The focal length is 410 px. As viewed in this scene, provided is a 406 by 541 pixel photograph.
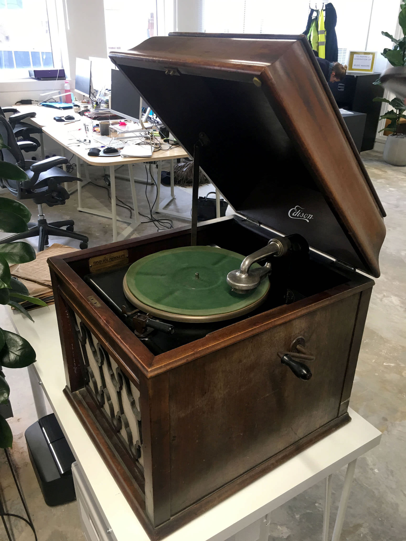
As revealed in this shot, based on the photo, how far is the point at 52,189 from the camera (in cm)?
308

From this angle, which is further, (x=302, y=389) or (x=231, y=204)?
(x=231, y=204)

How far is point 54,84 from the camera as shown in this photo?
5.00 meters

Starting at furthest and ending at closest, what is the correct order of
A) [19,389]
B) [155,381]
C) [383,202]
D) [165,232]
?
1. [383,202]
2. [19,389]
3. [165,232]
4. [155,381]

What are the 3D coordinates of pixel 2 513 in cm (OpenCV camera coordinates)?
(-67, 82, 139)

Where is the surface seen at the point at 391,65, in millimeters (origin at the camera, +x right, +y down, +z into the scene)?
(2279, -2487, 5020)

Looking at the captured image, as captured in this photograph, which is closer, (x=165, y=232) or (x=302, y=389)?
(x=302, y=389)

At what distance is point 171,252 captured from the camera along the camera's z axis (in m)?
0.94

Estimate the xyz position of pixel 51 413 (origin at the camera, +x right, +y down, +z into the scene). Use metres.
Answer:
(-0.59, 0.55, 1.61)

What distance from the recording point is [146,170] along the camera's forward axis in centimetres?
482

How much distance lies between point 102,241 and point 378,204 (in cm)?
294

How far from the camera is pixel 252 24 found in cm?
643

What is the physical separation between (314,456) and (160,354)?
1.57ft

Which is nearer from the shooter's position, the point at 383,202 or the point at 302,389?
the point at 302,389

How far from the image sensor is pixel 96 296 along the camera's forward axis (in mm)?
746

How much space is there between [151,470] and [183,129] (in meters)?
0.73

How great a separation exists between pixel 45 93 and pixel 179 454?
5299 millimetres

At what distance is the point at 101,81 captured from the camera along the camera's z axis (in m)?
4.16

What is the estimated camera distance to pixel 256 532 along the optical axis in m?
0.92

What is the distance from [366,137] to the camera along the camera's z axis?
6.15m

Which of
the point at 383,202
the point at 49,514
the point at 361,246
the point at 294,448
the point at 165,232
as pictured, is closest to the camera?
the point at 361,246

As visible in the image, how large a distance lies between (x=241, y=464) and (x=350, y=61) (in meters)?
6.73

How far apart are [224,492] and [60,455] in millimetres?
860
